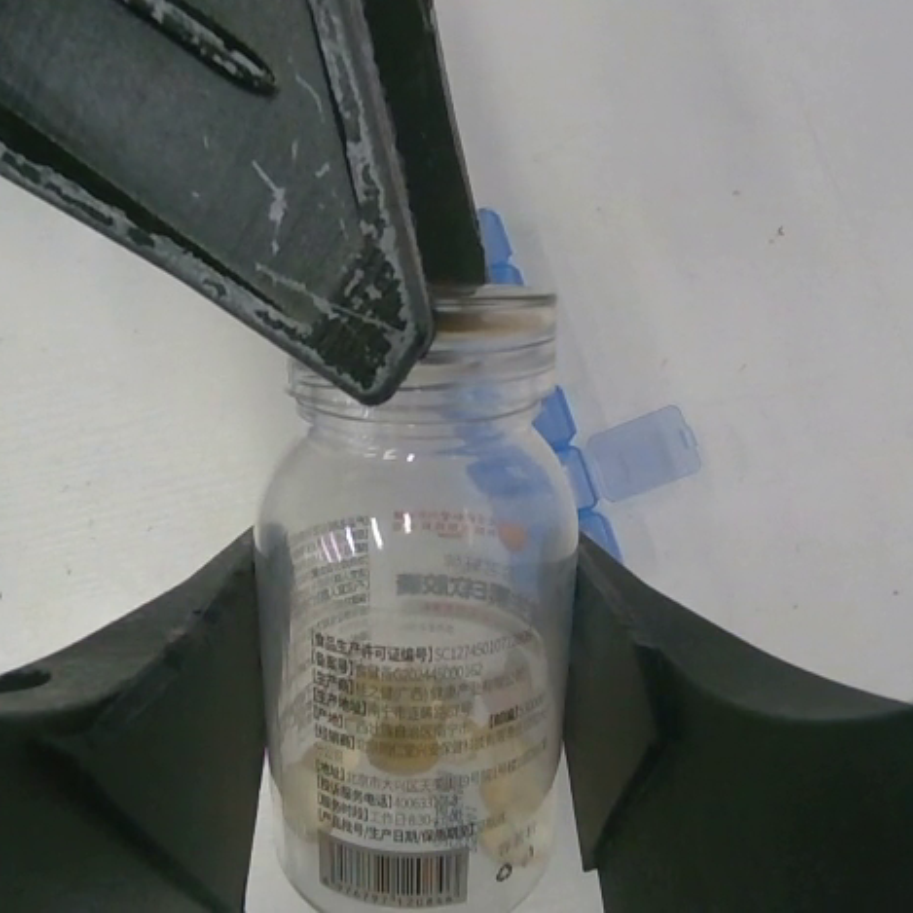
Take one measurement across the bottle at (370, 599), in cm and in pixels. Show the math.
Actual size ≈ 4.7 cm
Edge pixels: (259, 599), (571, 599)
Size in pixels = 571 - 259 = 312 px
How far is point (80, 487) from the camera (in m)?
0.322
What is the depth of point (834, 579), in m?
0.307
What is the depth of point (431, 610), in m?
0.101
